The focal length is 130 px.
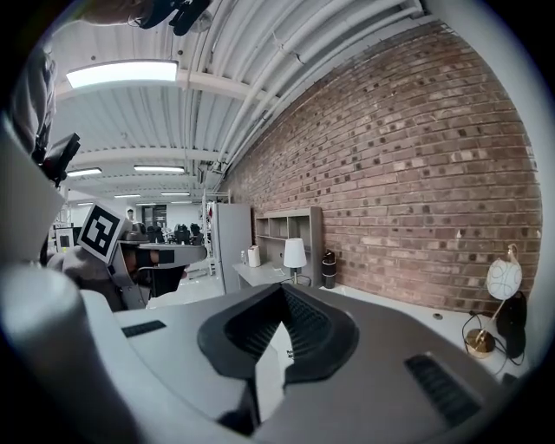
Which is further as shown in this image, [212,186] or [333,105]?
[212,186]

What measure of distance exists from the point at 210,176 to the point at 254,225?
249.8 cm

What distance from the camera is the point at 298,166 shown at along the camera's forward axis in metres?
1.151

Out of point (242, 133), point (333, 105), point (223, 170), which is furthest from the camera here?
point (223, 170)

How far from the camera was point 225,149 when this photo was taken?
197.3cm

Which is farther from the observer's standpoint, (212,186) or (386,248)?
(212,186)

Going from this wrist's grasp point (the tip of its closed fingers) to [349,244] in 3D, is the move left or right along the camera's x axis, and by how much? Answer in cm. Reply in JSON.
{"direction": "right", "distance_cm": 46.4}

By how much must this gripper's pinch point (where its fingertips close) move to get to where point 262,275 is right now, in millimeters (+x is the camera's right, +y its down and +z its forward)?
(-161, 438, 1053)

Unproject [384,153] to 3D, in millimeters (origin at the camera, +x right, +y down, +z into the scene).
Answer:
(585, -389, 578)

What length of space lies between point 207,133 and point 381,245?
2922 mm

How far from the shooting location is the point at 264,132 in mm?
1655

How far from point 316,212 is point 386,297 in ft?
2.357

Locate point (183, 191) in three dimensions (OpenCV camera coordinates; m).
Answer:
(-3.710, -1.182, 4.304)

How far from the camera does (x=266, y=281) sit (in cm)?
103.8

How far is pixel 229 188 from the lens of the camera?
3197 mm

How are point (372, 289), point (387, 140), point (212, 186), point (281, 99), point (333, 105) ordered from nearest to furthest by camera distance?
1. point (387, 140)
2. point (372, 289)
3. point (333, 105)
4. point (281, 99)
5. point (212, 186)

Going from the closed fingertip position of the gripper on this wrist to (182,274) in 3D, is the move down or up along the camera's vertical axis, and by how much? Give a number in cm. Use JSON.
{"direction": "down", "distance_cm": 3.5}

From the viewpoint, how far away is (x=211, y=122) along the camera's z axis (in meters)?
1.720

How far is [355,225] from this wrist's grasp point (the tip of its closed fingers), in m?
0.822

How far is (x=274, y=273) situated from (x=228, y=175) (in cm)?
298.7

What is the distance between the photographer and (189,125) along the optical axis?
159.3 centimetres

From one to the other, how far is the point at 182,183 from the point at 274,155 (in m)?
4.324

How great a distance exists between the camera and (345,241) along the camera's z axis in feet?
2.730

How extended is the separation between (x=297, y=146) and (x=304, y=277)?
1197 millimetres

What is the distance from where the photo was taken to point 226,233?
67.82 inches

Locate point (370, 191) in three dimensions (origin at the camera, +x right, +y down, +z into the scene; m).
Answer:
(0.528, -0.181, 0.676)

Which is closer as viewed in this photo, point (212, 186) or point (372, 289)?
point (372, 289)
